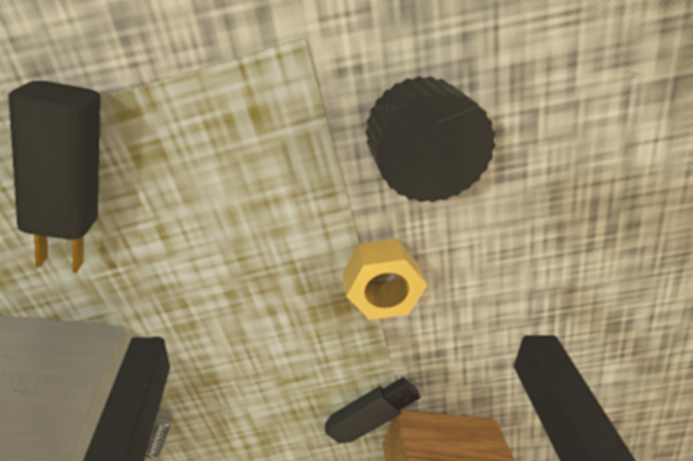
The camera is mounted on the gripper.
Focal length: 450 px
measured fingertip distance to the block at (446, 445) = 13.6 cm
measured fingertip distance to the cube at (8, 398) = 12.2 cm
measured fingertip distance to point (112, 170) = 10.0 cm
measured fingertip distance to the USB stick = 12.0 cm
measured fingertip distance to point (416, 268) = 7.0 cm
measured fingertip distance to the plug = 9.8 cm
